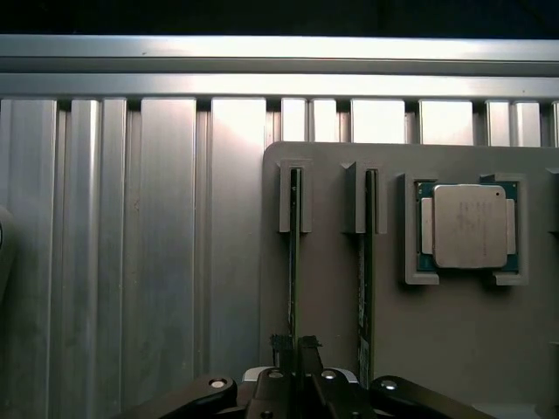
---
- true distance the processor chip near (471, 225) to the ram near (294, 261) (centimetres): 9
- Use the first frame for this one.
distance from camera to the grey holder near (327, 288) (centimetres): 18
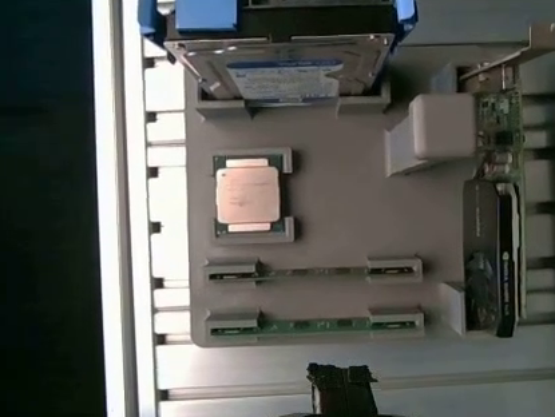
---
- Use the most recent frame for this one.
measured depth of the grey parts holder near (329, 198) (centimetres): 37
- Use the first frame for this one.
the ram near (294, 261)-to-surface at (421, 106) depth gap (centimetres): 3
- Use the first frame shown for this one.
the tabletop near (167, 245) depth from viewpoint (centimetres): 19
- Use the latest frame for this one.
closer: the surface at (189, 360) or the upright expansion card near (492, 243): upright expansion card near (492, 243)
